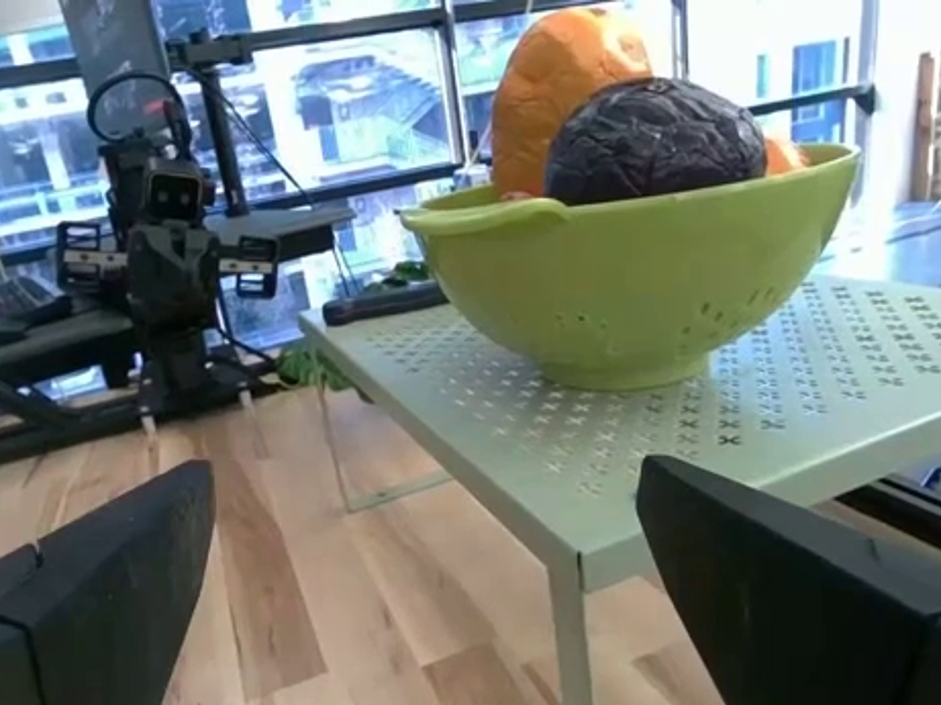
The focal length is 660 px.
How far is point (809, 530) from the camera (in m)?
0.08
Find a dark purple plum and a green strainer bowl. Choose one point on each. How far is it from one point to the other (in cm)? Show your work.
Dark purple plum: pixel (650, 131), depth ≈ 17.6 cm
Green strainer bowl: pixel (629, 289), depth ≈ 18.8 cm
Offset in the image plane ≈ 4.1 cm
Depth offset = 18.8 - 17.6 = 1.2 cm
Total distance = √(offset in the image plane² + depth offset²) = √(4.1² + 1.2²) = 4.3 cm
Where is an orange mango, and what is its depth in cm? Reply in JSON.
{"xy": [568, 72], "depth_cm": 23.1}
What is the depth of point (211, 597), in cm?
41.6
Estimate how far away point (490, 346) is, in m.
0.31
